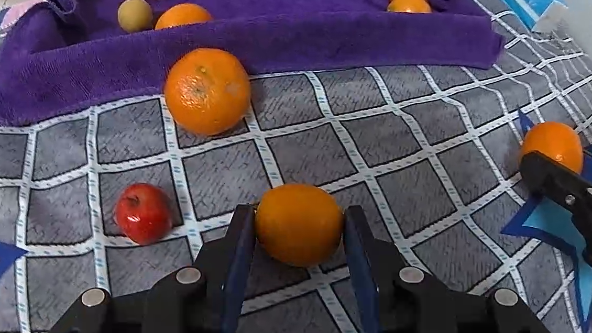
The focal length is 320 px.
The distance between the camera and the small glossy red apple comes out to 4.3in.
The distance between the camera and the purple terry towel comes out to 6.7in.
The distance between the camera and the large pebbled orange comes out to 5.4in.
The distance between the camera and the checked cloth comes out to 6.8in.
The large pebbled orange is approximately 1.6in in width.
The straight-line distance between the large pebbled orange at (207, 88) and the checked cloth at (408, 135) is 4.3in.
